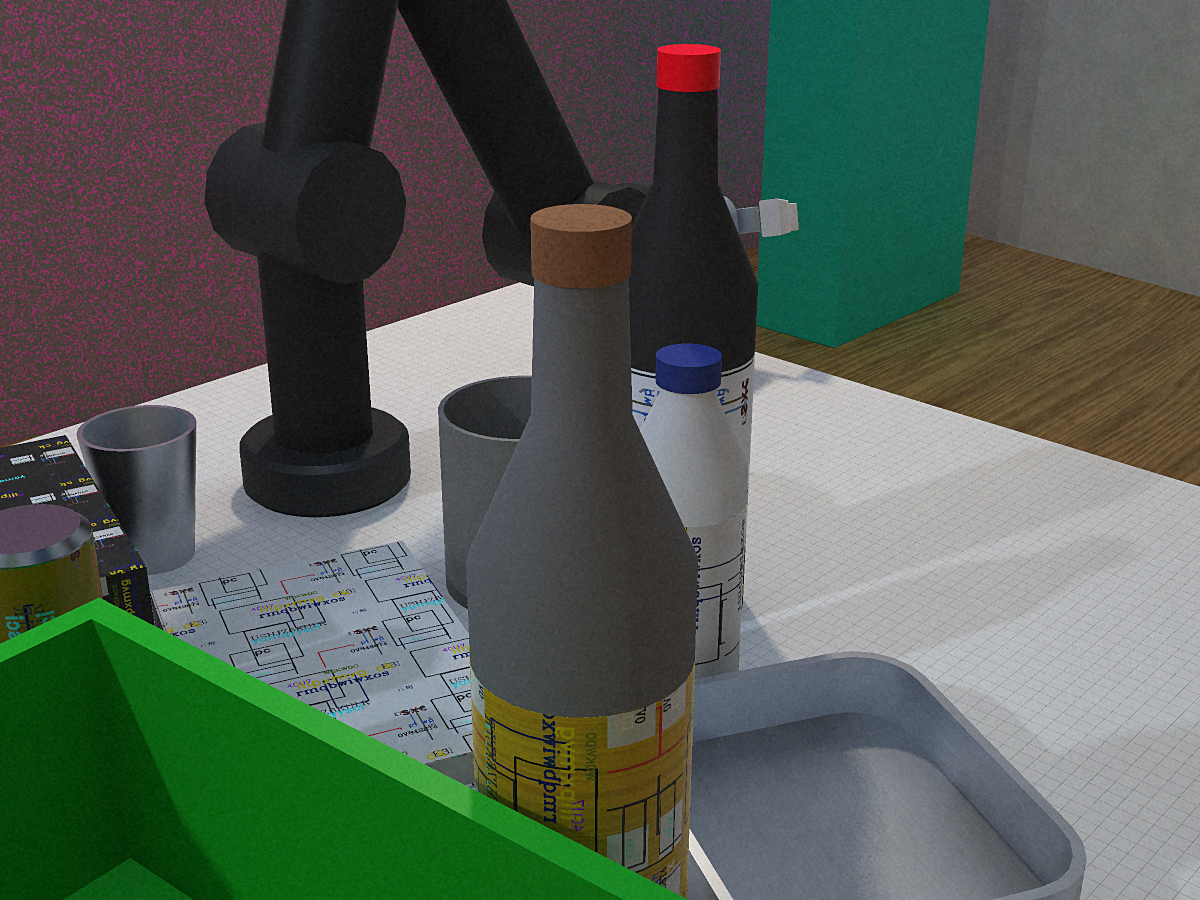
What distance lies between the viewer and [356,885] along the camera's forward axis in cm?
52.7

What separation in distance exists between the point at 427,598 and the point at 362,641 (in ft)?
0.169

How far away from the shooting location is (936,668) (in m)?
0.771

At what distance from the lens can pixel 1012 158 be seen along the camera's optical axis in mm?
4398

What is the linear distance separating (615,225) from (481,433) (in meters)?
0.429

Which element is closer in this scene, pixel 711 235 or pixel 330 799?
pixel 330 799

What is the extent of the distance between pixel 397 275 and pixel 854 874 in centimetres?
315.5

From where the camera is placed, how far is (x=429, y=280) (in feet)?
12.226

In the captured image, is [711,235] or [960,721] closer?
[960,721]

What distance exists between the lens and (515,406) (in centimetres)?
85.6

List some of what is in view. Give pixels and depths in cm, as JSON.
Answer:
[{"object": "cup", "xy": [147, 478], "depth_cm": 82.6}]

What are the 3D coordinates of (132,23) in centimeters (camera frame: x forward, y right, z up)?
(304.0, -95.1, 86.8)

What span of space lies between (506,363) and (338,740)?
2.215 ft

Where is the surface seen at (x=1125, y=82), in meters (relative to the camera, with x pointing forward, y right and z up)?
(4.055, 1.427, 0.998)

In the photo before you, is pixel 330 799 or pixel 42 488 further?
pixel 42 488

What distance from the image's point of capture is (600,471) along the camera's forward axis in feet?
1.494

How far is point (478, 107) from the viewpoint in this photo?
0.928m

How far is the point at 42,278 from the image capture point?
121.68 inches
